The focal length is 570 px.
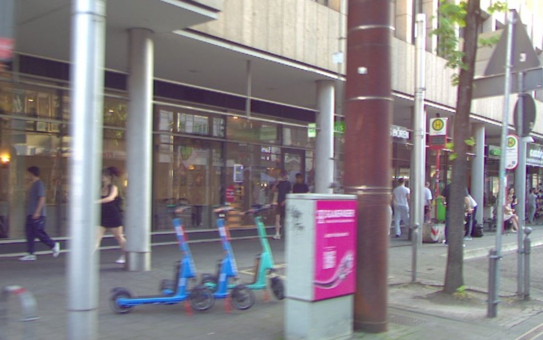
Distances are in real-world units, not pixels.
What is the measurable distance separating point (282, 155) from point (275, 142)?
0.47 metres

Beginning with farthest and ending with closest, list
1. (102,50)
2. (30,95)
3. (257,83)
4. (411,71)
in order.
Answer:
(411,71), (257,83), (30,95), (102,50)

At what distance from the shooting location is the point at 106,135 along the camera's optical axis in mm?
4564

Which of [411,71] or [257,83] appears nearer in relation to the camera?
[257,83]

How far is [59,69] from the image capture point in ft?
36.9

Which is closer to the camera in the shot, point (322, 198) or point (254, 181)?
point (322, 198)

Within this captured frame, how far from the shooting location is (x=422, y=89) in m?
15.8

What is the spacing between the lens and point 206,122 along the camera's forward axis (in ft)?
51.6

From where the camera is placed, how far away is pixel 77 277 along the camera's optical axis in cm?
787

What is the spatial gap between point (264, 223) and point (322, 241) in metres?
2.00

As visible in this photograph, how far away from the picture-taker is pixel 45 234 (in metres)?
9.79

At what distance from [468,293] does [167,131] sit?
10.5 m

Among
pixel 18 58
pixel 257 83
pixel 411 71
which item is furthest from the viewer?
pixel 411 71

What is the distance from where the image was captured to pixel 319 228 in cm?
551

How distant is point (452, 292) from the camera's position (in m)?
8.47

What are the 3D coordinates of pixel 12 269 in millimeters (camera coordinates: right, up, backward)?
(-4032, -1487, -8343)

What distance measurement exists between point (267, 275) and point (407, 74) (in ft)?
32.6

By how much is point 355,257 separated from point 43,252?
24.0 feet

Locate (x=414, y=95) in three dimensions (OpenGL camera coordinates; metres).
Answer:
(3.81, 1.94, -16.36)

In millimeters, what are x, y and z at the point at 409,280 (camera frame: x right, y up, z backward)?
(2177, -1710, -9531)

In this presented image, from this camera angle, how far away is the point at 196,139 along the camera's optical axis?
50.4 ft

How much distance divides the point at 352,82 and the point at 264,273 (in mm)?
2598

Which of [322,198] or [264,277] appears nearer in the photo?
[322,198]
